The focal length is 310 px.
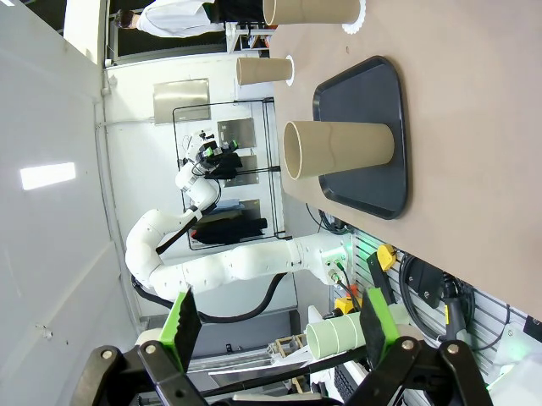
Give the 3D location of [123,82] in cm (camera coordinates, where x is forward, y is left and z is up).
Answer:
(388.8, 220.1, 189.8)

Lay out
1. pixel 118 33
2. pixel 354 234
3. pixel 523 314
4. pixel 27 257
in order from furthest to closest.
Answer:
pixel 118 33
pixel 27 257
pixel 354 234
pixel 523 314

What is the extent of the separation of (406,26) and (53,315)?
2.874 meters

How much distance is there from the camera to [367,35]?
0.446 metres

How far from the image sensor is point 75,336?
2.296m

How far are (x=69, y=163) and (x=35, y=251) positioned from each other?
1.193m

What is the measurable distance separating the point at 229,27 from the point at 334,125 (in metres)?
2.967

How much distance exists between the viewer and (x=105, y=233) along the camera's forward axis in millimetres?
3678

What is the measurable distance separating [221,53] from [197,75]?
0.487 m

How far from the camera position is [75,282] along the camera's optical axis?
2.610 meters

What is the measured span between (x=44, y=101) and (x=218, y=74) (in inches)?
98.02

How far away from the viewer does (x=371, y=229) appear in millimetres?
555

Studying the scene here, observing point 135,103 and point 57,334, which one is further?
point 135,103

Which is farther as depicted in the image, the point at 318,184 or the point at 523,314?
the point at 318,184

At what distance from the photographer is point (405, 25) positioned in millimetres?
351

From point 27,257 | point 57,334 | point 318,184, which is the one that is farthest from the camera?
point 57,334

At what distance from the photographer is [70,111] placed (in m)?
2.823

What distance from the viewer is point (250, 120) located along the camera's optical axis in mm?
4171

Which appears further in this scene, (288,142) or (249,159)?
(249,159)

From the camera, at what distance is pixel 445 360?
0.277 feet

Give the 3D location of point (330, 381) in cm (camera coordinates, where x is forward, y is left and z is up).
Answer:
(106.7, -22.9, -66.9)

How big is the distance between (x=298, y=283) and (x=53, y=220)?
10.862 ft

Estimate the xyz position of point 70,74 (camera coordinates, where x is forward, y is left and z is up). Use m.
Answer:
(2.769, 2.343, 1.592)
